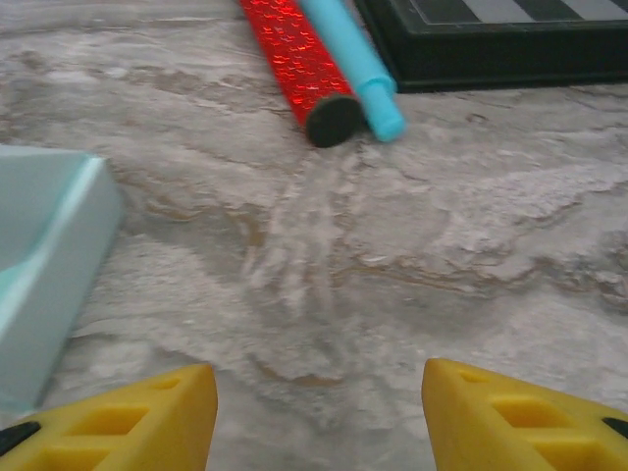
Question: what's the side-to-side gap from the fingers to the blue tube at column 340, row 34
Roughly is fine.
Answer: 2 cm right, roughly.

Question: Work out how far the red glitter microphone at column 324, row 103 is from the camera's viewpoint. Roughly is fine.
Answer: 21 cm from the camera.

Question: how far left right up down to get on the red glitter microphone at column 324, row 103
Roughly is fine.
Answer: Slide 0 cm right and 5 cm up.

